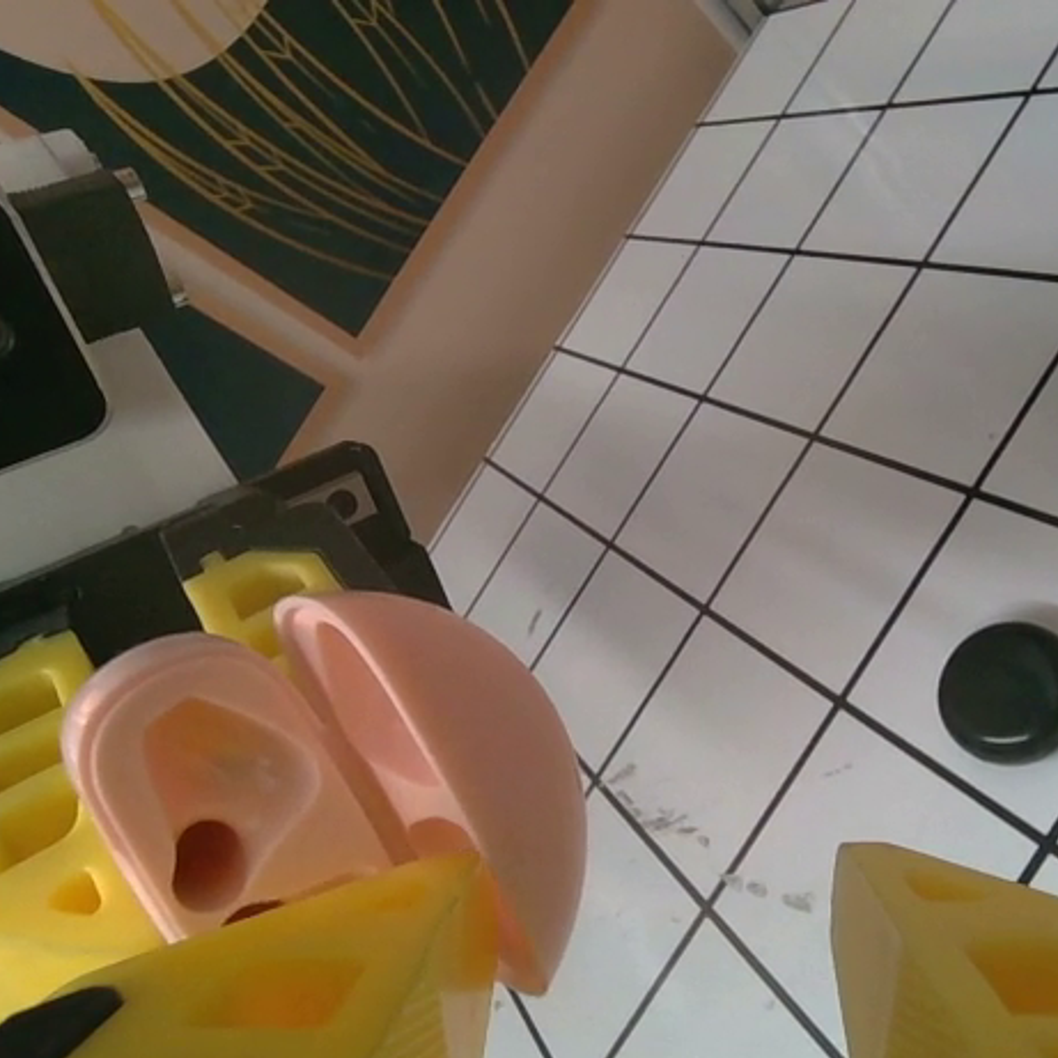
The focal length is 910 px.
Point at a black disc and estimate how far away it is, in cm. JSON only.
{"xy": [1008, 694], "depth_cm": 30.1}
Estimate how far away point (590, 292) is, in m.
0.69
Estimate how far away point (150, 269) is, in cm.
14.6
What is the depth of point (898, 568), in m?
0.38
